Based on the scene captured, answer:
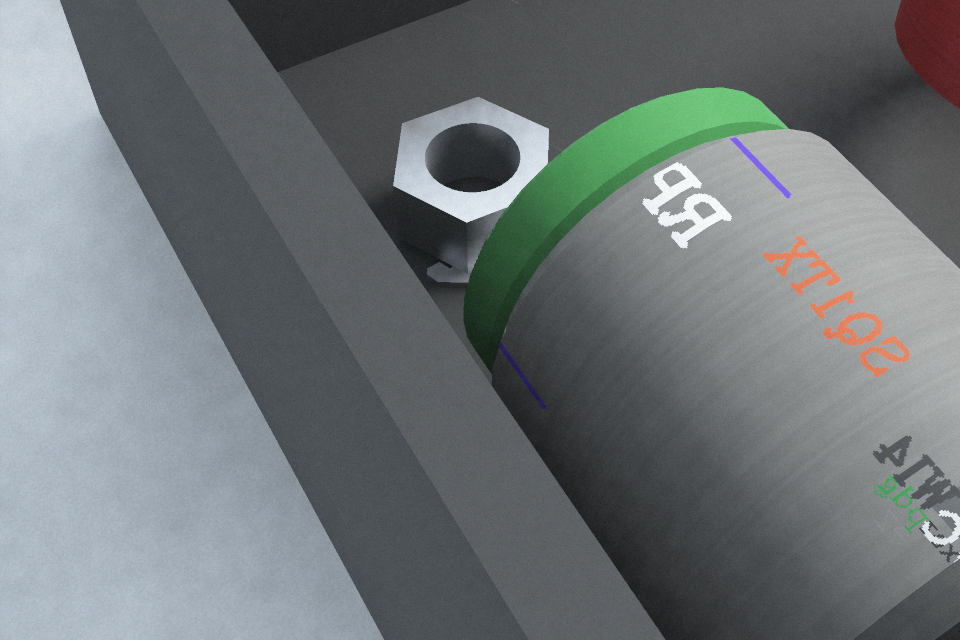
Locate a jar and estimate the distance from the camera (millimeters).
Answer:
(735, 373), 198 millimeters

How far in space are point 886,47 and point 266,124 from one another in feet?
0.81

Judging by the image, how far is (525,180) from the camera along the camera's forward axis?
12.01 inches

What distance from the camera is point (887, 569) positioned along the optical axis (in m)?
0.18

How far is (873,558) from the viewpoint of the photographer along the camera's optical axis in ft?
0.59

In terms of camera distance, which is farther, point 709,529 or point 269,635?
point 269,635

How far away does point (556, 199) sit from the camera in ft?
0.75

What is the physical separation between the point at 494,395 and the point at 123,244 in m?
0.20

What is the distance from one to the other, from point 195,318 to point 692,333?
0.506 ft

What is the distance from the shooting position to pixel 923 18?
0.30 metres

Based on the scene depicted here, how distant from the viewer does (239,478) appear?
285mm

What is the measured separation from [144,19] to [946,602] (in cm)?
15.6

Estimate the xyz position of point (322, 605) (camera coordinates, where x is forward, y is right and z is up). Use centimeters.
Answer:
(26.6, -3.5, -6.3)

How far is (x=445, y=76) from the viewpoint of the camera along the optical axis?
36.1cm

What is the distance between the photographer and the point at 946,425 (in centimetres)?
18.5

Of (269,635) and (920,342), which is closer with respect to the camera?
(920,342)

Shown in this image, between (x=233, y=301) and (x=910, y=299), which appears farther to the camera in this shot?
(x=233, y=301)

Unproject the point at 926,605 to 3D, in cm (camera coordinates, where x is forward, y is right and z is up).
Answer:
(17.6, 6.5, -4.1)
